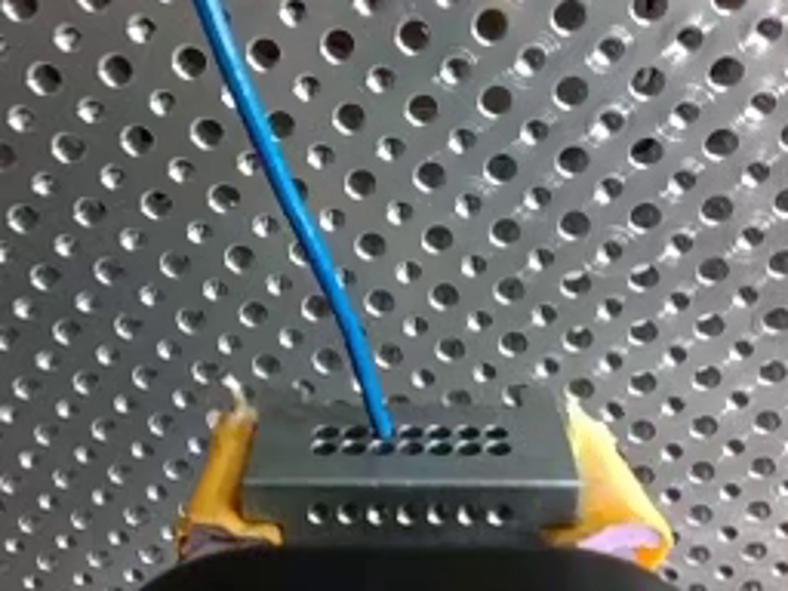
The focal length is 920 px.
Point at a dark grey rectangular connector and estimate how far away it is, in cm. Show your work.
Position in the image: (469, 481)
Opposite edges: (247, 475), (573, 467)
Size in the image = sqrt((573 - 247)**2 + (475 - 467)**2) = 326 px
Physical size ~ 4.0 cm
Depth = focal length * physical size / size in the image = 920 * 4.0 / 326 = 11.3 cm
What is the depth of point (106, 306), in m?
0.290
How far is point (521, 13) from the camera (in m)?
0.239
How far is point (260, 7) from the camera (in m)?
0.240
